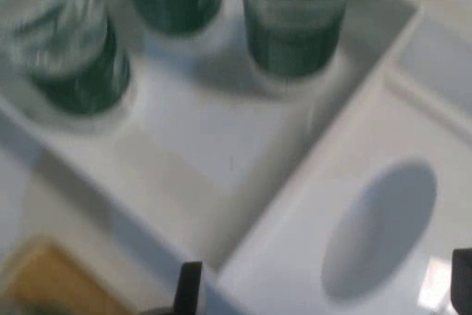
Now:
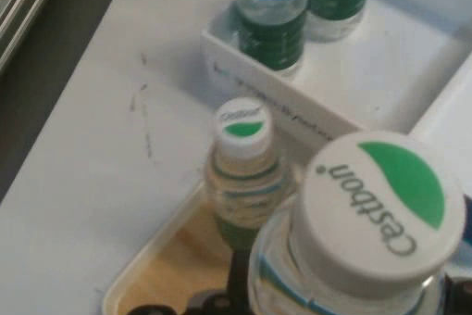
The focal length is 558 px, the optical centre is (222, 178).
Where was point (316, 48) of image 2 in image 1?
[160, 69]
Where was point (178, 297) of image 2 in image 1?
out of view
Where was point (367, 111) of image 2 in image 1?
[219, 165]
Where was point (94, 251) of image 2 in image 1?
out of view
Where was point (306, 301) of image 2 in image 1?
out of view
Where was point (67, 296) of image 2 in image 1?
out of view
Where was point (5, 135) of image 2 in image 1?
out of view
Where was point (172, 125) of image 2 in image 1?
out of view
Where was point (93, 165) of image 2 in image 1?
out of view
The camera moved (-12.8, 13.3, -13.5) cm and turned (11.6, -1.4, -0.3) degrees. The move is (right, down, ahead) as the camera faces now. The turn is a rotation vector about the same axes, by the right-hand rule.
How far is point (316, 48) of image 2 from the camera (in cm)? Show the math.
Same point in image 1: (160, 69)
Lens distortion: small
Corrected for the turn = (160, 69) rotated by (-11.6, 1.4, 0.3) degrees = (175, 183)
Disparity in x = 175 - 316 = -141 px
Pixels from centre = 175 - 222 = -47 px
Depth = (focal length * move right - pixels from centre * move ahead) / disparity = (558 * (-12.8) - (-47) * (-13.5)) / (-141) = (-7142.4 - 634.5) / (-141) = -7776.9 / (-141) = 55.2 cm
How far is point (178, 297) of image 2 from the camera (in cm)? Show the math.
Same point in image 1: out of view, so can't triangulate
Depth: about 46.1 cm
